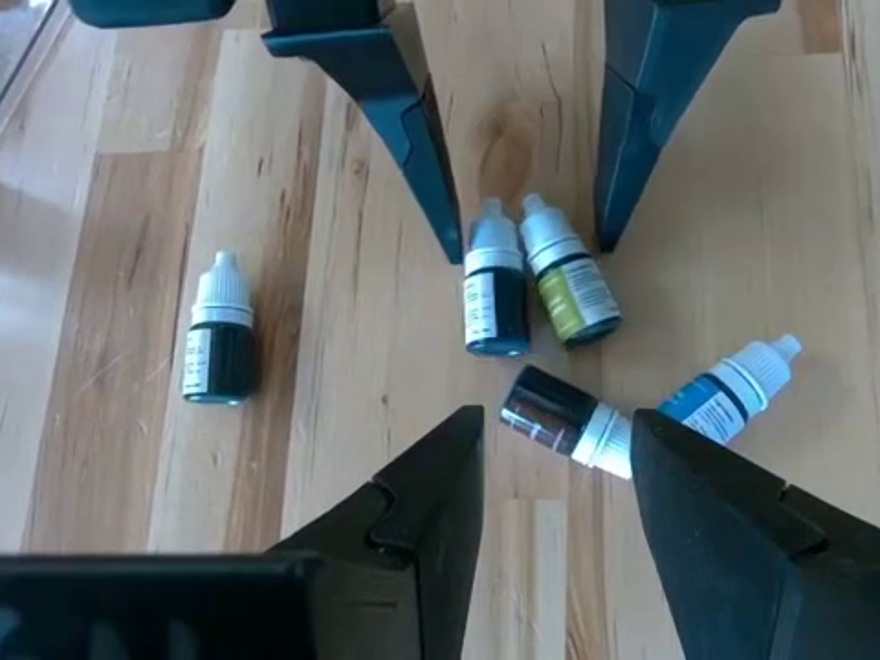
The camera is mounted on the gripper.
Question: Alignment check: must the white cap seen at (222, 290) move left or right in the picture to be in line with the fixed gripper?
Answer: right

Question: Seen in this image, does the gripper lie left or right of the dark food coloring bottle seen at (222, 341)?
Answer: right

